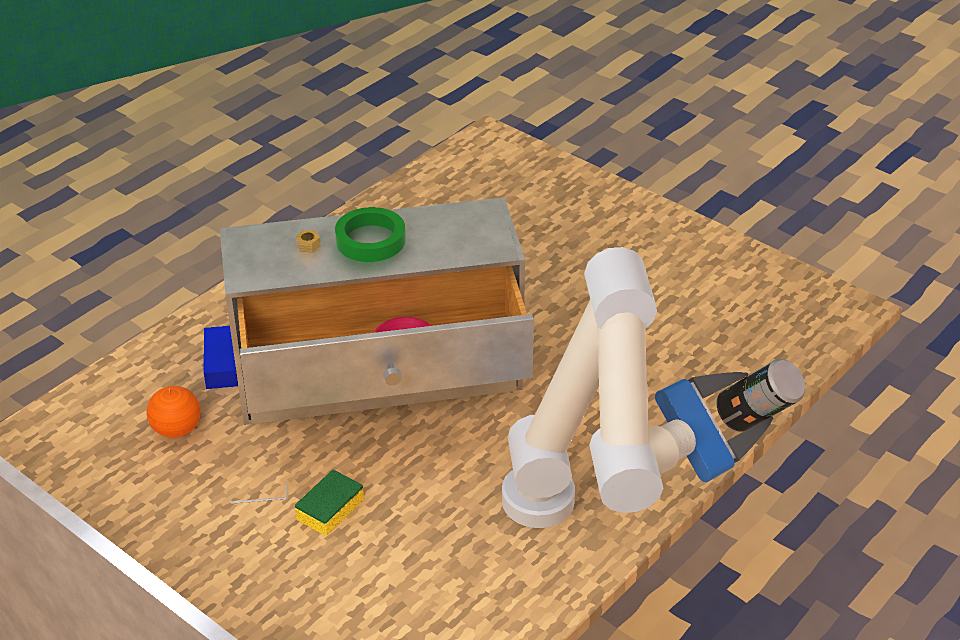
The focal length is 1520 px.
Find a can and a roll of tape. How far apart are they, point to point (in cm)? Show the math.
Can: at (760, 395), depth ≈ 210.2 cm
Roll of tape: at (375, 248), depth ≈ 224.2 cm
Difference across the image ≈ 58.0 cm
Depth difference = 224.2 − 210.2 = 14.0 cm
Distance = √(difference across the image² + depth difference²) = √(58.0² + 14.0²) = 59.7 cm
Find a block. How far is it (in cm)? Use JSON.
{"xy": [219, 358], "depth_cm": 243.6}
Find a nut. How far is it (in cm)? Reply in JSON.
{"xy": [308, 241], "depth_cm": 226.7}
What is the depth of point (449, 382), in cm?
222.1
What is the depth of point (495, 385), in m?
2.40
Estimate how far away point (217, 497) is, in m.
2.25
